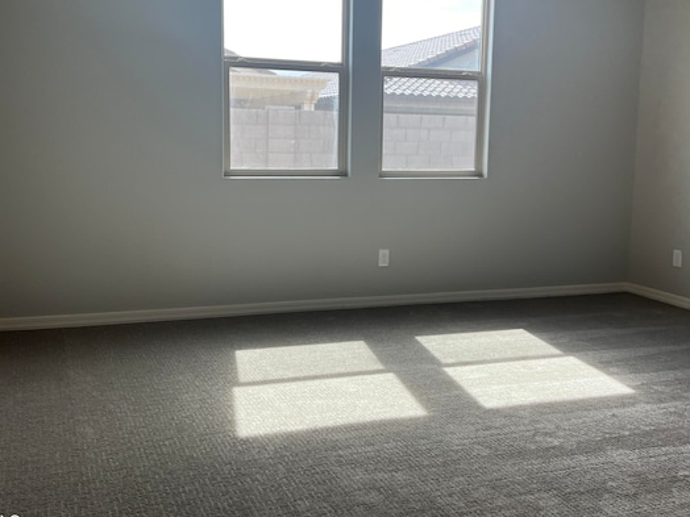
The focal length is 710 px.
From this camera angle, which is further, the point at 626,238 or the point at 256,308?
the point at 626,238

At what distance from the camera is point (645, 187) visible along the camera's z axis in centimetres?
530

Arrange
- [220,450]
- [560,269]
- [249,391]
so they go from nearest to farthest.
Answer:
1. [220,450]
2. [249,391]
3. [560,269]

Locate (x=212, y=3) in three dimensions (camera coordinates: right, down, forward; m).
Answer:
(-0.79, -1.52, 4.18)

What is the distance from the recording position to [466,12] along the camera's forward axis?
4811 millimetres

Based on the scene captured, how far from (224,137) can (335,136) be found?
730 mm

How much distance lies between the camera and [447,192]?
4.89 metres

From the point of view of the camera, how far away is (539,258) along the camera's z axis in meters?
5.22

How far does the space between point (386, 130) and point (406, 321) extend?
128 centimetres

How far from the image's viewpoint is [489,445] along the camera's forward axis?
2.68 meters

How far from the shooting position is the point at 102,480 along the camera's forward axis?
2351mm

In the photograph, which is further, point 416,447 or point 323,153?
point 323,153

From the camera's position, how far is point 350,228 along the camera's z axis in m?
4.70

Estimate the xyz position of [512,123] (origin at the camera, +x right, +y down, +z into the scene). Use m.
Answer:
(1.17, -0.95, 4.97)

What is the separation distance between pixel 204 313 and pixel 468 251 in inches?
73.7

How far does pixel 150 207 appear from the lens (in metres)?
4.24

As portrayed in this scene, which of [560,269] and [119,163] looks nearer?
[119,163]

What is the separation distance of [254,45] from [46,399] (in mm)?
2423

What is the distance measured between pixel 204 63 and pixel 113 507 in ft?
9.19

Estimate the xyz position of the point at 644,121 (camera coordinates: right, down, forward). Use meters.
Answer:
(2.21, -1.01, 5.26)

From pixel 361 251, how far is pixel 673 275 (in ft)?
7.41

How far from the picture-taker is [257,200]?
4453 millimetres

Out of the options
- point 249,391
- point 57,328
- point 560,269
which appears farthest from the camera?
point 560,269
